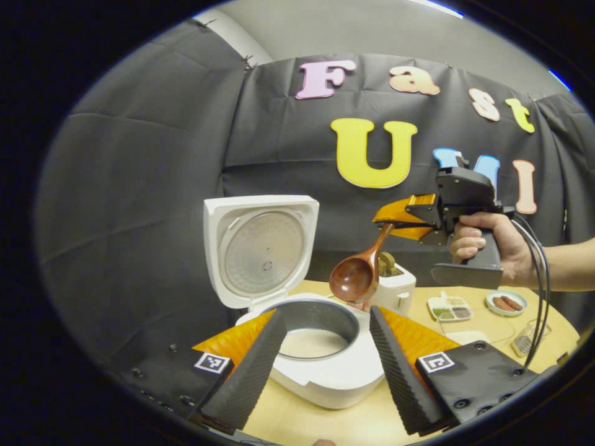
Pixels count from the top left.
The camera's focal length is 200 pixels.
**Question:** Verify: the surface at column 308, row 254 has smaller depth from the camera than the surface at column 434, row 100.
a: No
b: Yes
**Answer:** b

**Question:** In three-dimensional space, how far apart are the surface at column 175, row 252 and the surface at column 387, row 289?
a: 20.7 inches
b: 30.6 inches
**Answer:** b

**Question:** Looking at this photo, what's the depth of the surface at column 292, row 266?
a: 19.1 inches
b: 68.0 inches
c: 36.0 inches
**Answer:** a

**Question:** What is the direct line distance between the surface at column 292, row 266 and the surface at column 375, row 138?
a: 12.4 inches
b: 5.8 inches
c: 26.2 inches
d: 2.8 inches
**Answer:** c

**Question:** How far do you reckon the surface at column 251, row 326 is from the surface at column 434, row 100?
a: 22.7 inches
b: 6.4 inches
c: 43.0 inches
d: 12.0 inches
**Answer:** c

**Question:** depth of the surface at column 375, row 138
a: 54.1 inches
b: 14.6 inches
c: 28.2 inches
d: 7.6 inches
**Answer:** c

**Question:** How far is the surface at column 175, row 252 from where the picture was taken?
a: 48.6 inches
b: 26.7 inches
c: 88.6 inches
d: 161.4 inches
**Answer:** b

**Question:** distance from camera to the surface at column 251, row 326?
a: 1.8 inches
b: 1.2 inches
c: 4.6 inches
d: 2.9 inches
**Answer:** c

